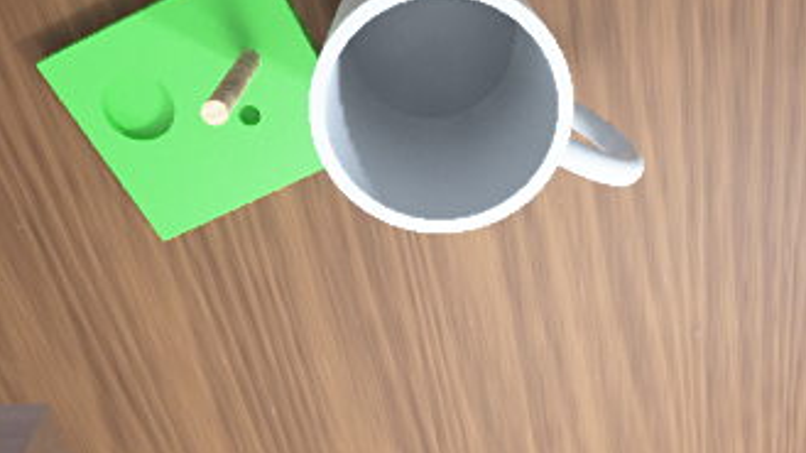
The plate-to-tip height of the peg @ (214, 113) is 7 cm.
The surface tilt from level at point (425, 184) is 90°.
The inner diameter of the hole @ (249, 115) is 1 cm.
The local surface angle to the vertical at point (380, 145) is 0°.
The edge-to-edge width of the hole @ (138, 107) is 3 cm.
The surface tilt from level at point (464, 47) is 0°.
